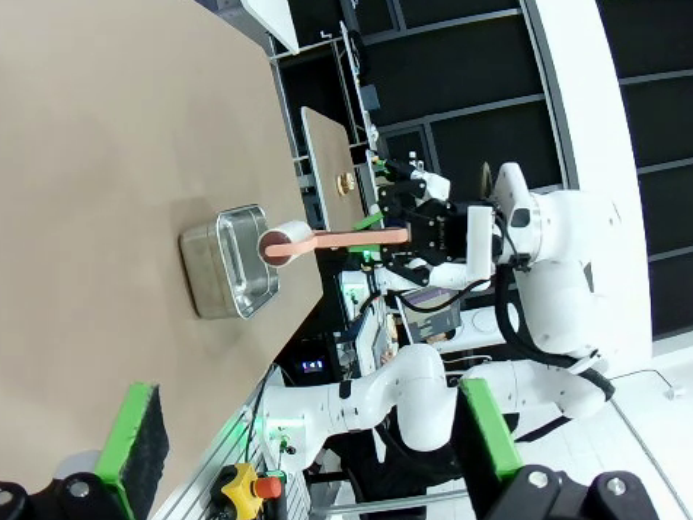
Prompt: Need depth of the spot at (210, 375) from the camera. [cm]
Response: Approximately 58.8 centimeters.

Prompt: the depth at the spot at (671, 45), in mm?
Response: Somewhere near 3469 millimeters.

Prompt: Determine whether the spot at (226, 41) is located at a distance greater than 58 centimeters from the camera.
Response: Yes.

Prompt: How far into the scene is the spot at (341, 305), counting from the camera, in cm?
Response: Depth: 207.6 centimeters.

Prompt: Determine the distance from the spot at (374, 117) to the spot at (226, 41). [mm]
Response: They're about 3268 millimeters apart.

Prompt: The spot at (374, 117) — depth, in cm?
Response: Somewhere near 402.7 centimeters.

